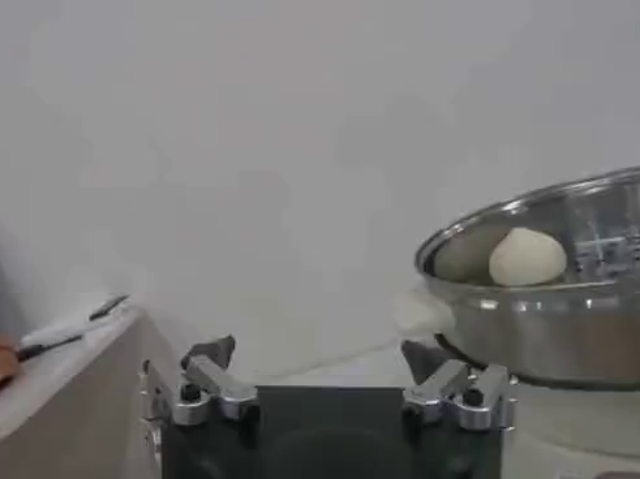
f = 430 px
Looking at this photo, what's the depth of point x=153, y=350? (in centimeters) Around 78.5 centimeters
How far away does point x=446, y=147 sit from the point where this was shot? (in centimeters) Around 67.6 centimeters
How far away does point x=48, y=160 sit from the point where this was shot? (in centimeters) Around 71.4 centimeters
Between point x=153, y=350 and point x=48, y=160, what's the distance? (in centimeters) Around 38.4 centimeters
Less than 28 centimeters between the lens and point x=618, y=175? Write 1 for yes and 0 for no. 0
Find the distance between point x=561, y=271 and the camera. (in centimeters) Around 45.2 centimeters
